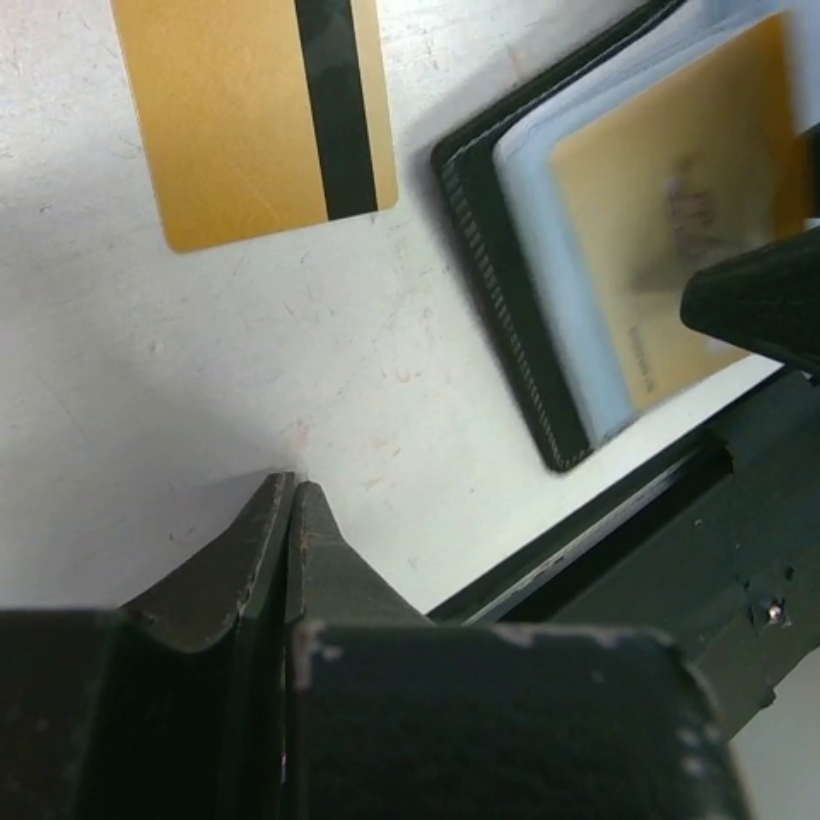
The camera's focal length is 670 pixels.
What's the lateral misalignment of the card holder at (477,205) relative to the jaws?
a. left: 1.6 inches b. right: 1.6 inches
b. right: 1.6 inches
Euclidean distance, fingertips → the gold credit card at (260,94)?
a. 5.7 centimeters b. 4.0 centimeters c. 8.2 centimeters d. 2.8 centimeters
c. 8.2 centimeters
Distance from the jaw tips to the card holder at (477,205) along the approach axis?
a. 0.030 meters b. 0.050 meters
b. 0.050 meters
